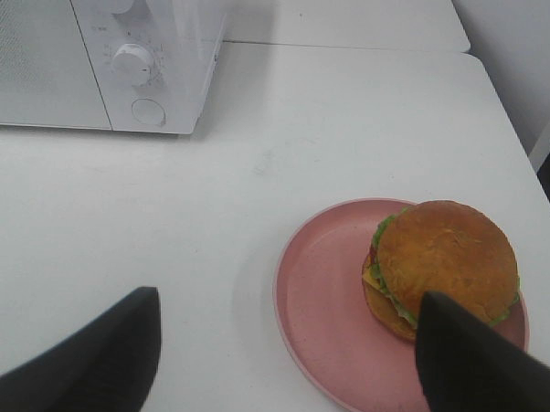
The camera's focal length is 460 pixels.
If the gripper stays put, does the burger need to shift left to align with it?
1. Yes 2. No
1
The burger doesn't move. Which way, right or left, does the round pink plate seen at (321,310) need to travel in the image to reach it?
1. right 2. left
1
